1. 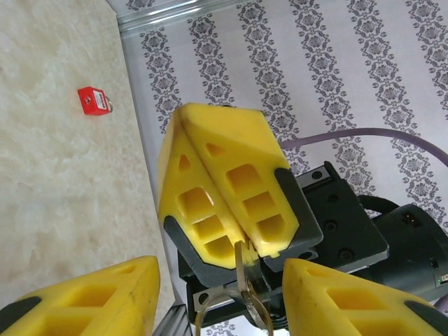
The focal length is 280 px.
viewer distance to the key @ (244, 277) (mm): 101
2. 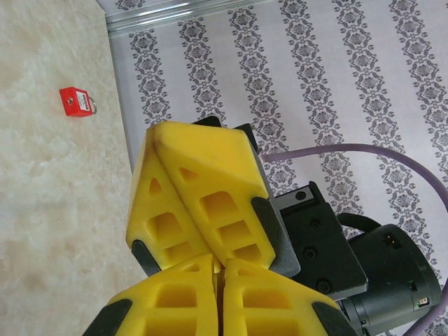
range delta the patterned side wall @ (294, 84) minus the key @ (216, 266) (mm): 605
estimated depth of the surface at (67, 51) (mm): 440
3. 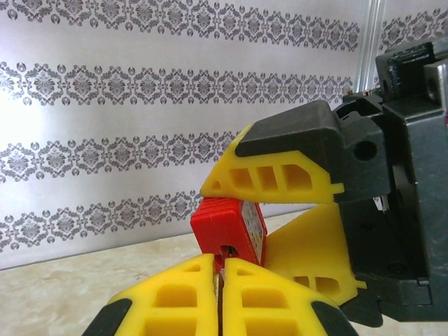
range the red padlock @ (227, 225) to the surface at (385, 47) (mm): 798
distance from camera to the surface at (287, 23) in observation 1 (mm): 700
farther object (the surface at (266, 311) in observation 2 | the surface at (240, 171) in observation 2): surface at (240, 171) in observation 2
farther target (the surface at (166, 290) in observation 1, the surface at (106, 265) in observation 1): surface at (166, 290) in observation 1
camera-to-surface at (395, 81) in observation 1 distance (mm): 659
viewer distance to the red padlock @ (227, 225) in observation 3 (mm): 108
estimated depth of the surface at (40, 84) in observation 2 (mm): 350
